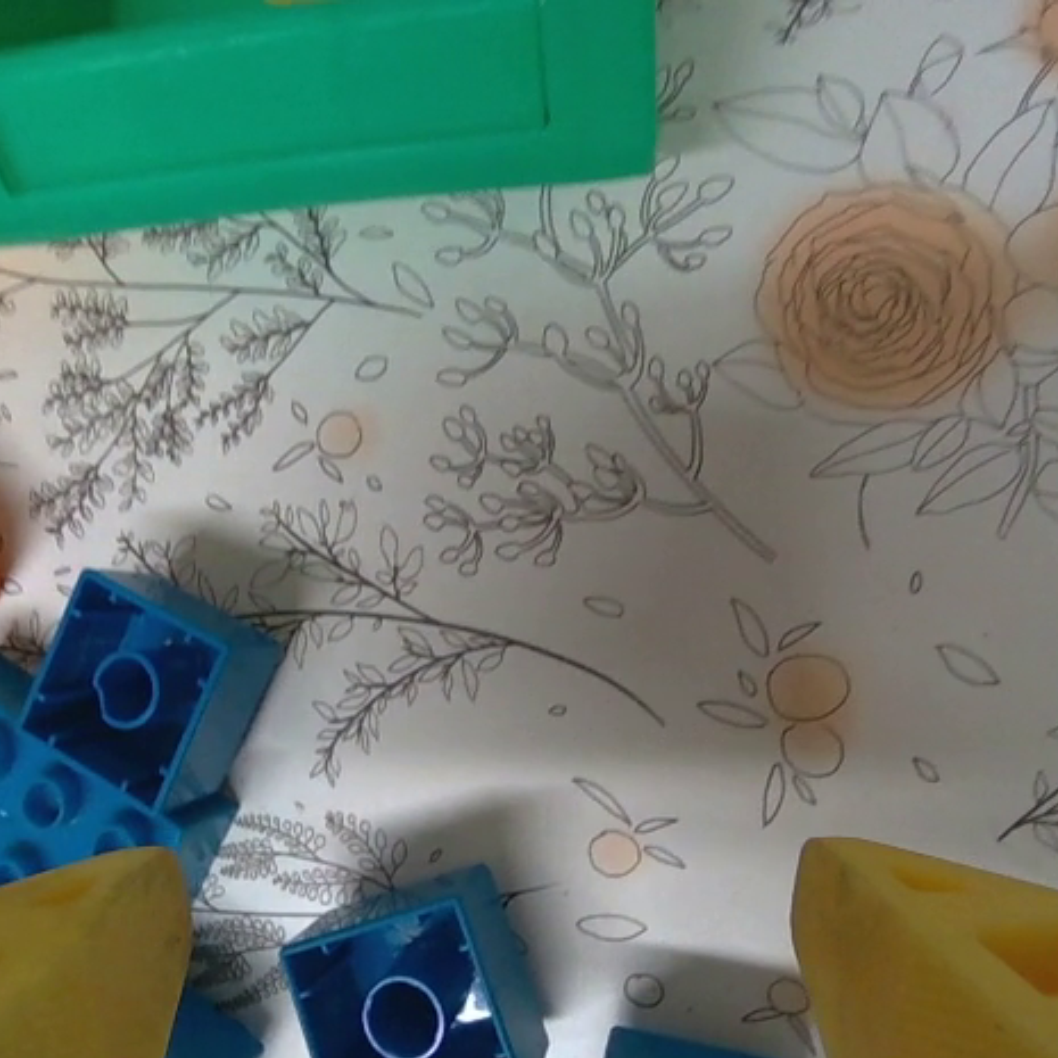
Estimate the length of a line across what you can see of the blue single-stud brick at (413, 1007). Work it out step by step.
Real span ≈ 3.6 cm
Endpoints: (307, 1043), (525, 970)
Apparent span = sqrt((525 - 307)^2 + (1043 - 970)^2) = 230 px
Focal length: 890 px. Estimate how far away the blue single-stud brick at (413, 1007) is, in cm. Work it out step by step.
Distance from the camera = focal length * real span / apparent span = 890 * 3.6 / 230 = 13.9 cm
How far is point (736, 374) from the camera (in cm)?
15.1
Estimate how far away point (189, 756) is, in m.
0.146
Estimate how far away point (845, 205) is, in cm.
14.9
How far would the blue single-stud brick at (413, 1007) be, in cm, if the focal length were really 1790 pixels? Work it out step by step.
Distance from the camera = focal length * real span / apparent span = 1790 * 3.6 / 230 = 28.0 cm
